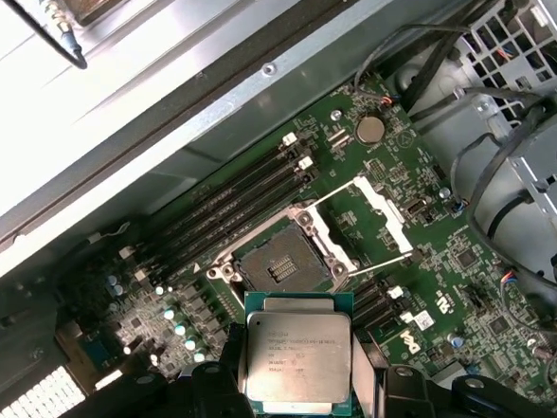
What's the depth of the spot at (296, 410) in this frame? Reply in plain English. The depth is 15.1 cm.
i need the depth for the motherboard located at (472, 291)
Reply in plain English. Somewhere near 27.9 cm.
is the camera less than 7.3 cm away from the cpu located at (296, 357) no
